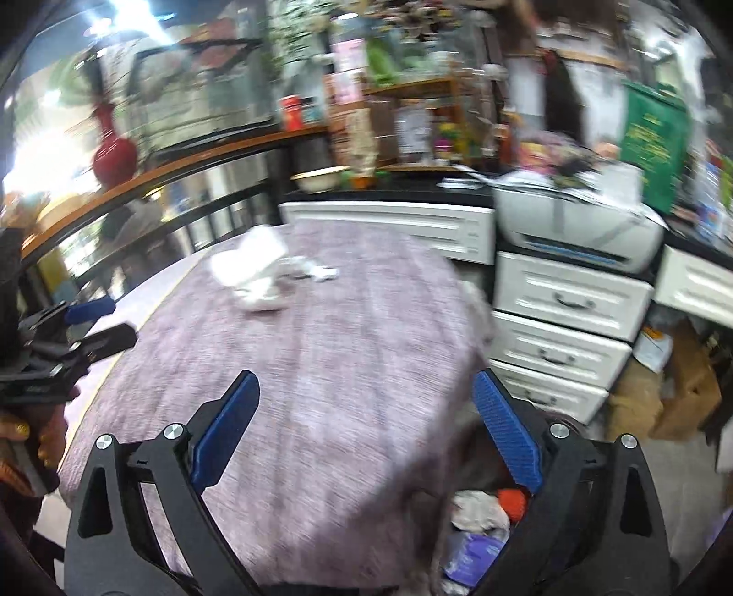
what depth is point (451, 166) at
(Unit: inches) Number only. 30.5
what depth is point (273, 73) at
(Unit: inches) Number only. 39.3
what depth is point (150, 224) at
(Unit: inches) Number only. 45.0
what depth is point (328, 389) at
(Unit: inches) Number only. 9.5
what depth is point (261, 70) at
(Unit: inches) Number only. 37.9
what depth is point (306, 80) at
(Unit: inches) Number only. 43.6
